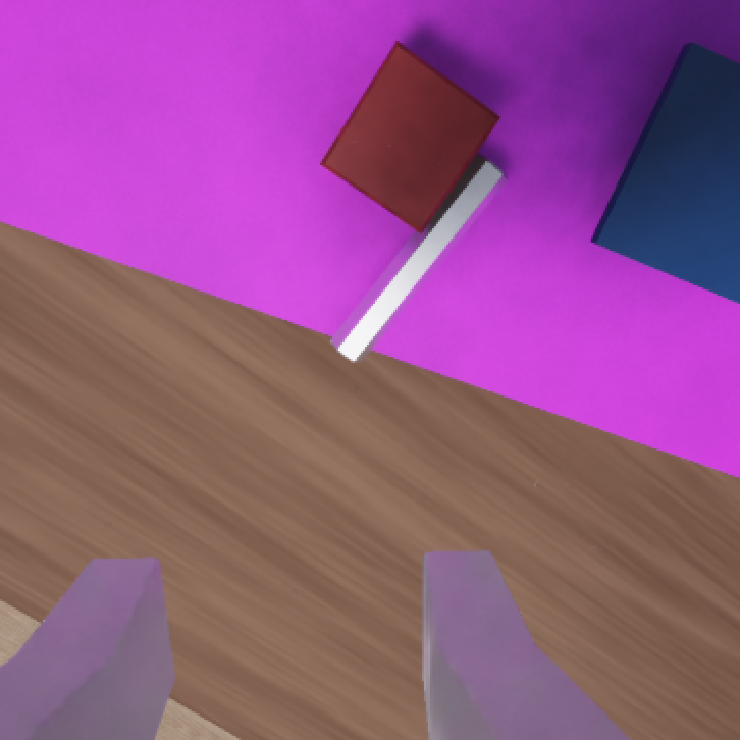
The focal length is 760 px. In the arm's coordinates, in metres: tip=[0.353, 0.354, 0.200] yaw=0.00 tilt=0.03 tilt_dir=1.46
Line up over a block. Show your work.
Block: pixel (410, 137)
Going straight down, the gripper lands at: (331, 362)
Offset right in the picture: about 0.020 m
Offset up in the picture: about 0.056 m
Picture right, in the arm's axes = (cos(yaw), sin(yaw)) = (cos(0.00), sin(0.00)) = (1.000, 0.000)
Picture up, in the arm's axes = (-sin(yaw), cos(yaw)) = (0.000, 1.000)
Move = offset right * picture right + offset up * picture up = 0.020 * (1.000, 0.000) + 0.056 * (0.000, 1.000) = (0.020, 0.056) m
Target = tip + move = (0.353, 0.354) + (0.020, 0.056) = (0.373, 0.410) m
Length of the move = sqrt(0.020^2 + 0.056^2) = 0.059 m
Lined up already (within 0.02 m)? 0.059 >= 0.02, so no
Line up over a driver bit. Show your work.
Driver bit: pixel (418, 259)
Going straight down, the gripper lands at: (331, 362)
Offset right in the picture: about 0.023 m
Offset up in the picture: about 0.028 m
Picture right, in the arm's axes = (cos(yaw), sin(yaw)) = (cos(0.00), sin(0.00)) = (1.000, 0.000)
Picture up, in the arm's axes = (-sin(yaw), cos(yaw)) = (0.000, 1.000)
Move = offset right * picture right + offset up * picture up = 0.023 * (1.000, 0.000) + 0.028 * (0.000, 1.000) = (0.023, 0.028) m
Target = tip + move = (0.353, 0.354) + (0.023, 0.028) = (0.376, 0.382) m
Length of the move = sqrt(0.023^2 + 0.028^2) = 0.036 m
Lined up already (within 0.02 m)? 0.036 >= 0.02, so no
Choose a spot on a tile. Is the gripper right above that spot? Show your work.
Tile: pixel (728, 178)
Going straight down, the gripper lands at: (331, 362)
Offset right in the picture: about 0.097 m
Offset up in the picture: about 0.045 m
Picture right, in the arm's axes = (cos(yaw), sin(yaw)) = (cos(0.00), sin(0.00)) = (1.000, 0.000)
Picture up, in the arm's axes = (-sin(yaw), cos(yaw)) = (0.000, 1.000)
Move = offset right * picture right + offset up * picture up = 0.097 * (1.000, 0.000) + 0.045 * (0.000, 1.000) = (0.097, 0.045) m
Target = tip + move = (0.353, 0.354) + (0.097, 0.045) = (0.450, 0.399) m
Length of the move = sqrt(0.097^2 + 0.045^2) = 0.107 m
Lined up (within 0.02 m)? 0.107 >= 0.02, so no
